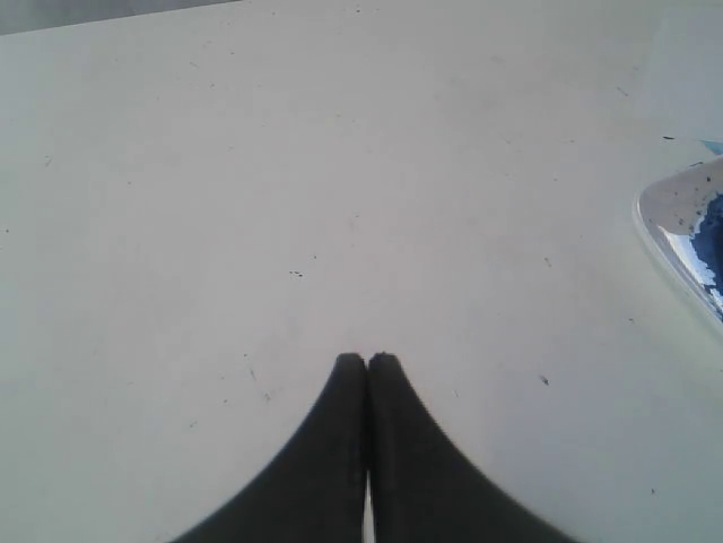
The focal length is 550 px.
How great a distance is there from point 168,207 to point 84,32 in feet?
1.199

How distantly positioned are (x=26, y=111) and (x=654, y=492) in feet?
1.722

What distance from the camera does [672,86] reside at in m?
0.413

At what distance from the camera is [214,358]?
270 millimetres

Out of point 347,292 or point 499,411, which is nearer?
point 499,411

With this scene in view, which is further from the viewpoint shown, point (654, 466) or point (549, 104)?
point (549, 104)

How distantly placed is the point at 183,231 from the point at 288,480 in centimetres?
29.1

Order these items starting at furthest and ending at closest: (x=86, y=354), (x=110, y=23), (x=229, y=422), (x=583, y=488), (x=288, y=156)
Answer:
(x=110, y=23) → (x=288, y=156) → (x=86, y=354) → (x=229, y=422) → (x=583, y=488)

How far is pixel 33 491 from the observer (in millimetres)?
229

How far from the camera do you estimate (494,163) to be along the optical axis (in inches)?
14.33

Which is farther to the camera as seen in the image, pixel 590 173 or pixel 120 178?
pixel 120 178

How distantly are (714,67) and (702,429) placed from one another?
0.324 meters

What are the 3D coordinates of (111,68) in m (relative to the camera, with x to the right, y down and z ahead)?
(-0.235, -0.169, 0.533)

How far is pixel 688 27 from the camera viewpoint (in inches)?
18.93

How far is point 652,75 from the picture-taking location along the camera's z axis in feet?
1.400

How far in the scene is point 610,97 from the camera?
409 millimetres

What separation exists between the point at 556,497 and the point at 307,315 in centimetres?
13.8

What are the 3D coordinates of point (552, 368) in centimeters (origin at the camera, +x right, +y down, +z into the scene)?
(8.6, 5.4, 24.9)

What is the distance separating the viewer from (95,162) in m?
0.411

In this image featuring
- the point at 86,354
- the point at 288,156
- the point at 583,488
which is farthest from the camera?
the point at 288,156

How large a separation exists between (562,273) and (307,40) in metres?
0.362

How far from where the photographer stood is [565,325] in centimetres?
26.5

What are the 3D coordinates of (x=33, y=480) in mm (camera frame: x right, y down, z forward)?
(-135, 97, 233)
